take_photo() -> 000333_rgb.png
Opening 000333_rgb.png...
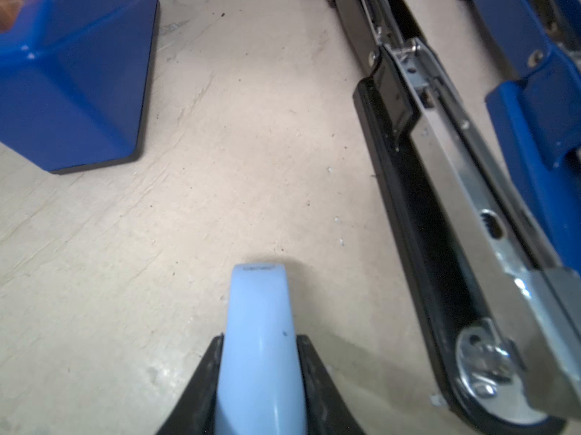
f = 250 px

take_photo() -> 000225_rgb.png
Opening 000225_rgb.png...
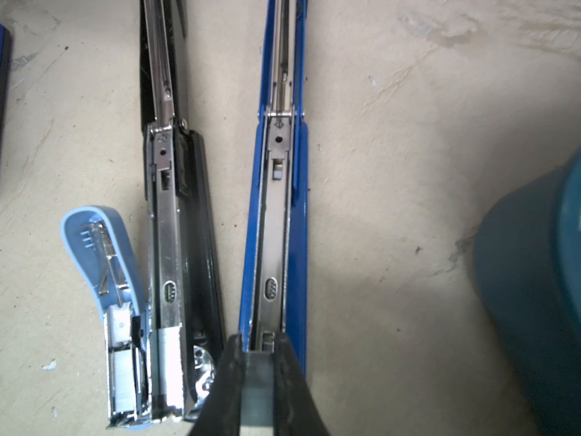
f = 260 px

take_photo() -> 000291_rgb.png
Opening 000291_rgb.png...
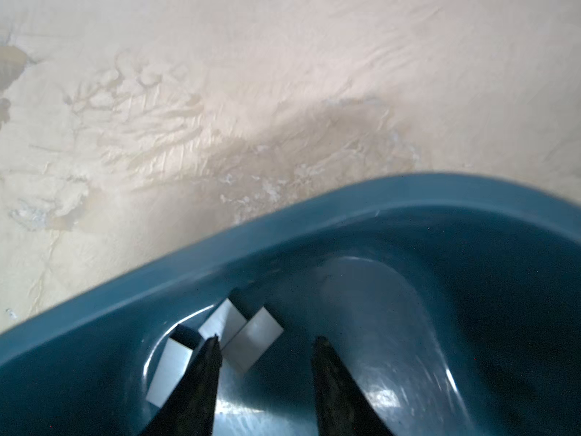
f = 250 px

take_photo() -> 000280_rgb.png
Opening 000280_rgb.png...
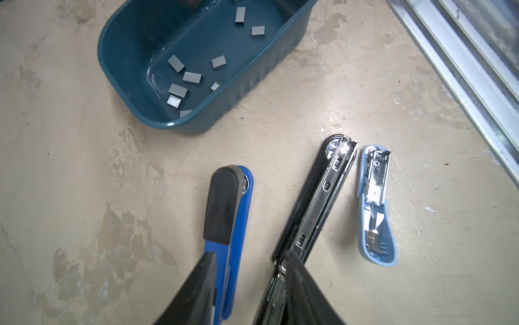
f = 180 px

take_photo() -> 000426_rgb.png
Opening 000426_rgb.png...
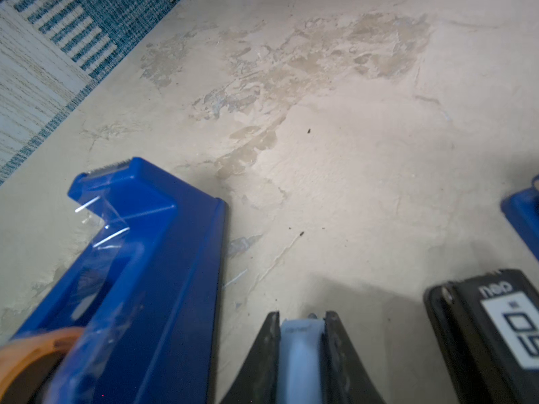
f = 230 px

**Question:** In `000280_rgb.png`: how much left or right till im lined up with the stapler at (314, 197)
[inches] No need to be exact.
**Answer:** 3 inches to the right

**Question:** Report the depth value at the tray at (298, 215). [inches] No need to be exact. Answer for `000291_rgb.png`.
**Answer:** approximately 2 inches

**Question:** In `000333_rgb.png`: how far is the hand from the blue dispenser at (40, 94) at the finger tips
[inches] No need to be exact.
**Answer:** approximately 5 inches

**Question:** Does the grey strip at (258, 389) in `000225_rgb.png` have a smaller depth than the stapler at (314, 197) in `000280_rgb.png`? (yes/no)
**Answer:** yes

